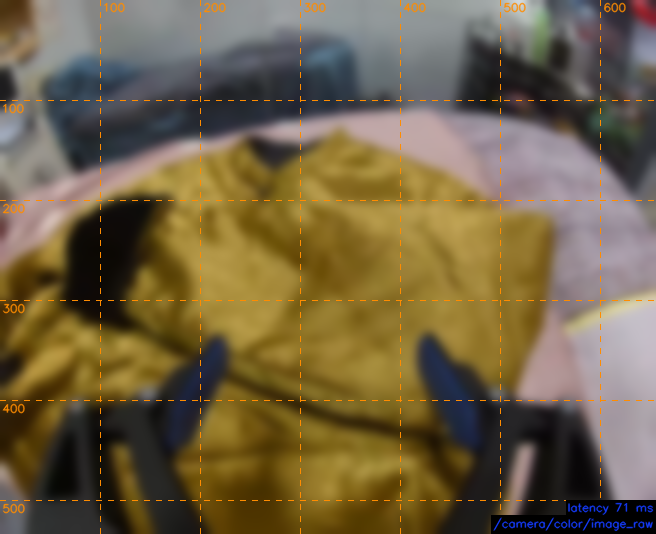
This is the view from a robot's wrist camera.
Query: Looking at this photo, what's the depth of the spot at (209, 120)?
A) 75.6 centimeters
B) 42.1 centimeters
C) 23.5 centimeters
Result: A) 75.6 centimeters
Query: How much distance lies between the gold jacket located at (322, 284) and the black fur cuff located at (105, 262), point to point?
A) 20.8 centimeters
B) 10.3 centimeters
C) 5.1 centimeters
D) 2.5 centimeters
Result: A) 20.8 centimeters
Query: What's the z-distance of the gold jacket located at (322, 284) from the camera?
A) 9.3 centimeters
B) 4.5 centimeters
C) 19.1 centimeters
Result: C) 19.1 centimeters
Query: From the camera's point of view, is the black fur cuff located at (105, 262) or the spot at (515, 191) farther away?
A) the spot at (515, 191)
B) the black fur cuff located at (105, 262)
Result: A) the spot at (515, 191)
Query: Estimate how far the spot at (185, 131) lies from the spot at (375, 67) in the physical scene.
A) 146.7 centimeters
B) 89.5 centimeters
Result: B) 89.5 centimeters
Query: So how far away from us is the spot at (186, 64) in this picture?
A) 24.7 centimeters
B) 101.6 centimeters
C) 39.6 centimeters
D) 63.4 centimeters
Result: B) 101.6 centimeters
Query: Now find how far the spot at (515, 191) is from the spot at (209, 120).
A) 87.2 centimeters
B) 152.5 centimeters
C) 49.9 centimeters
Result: A) 87.2 centimeters
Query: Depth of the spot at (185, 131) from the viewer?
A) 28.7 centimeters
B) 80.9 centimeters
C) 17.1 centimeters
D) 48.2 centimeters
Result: B) 80.9 centimeters
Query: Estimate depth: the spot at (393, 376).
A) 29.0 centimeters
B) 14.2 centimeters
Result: B) 14.2 centimeters
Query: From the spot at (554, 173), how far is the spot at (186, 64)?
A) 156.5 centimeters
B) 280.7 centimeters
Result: A) 156.5 centimeters
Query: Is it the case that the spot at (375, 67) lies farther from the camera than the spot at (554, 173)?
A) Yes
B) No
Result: A) Yes
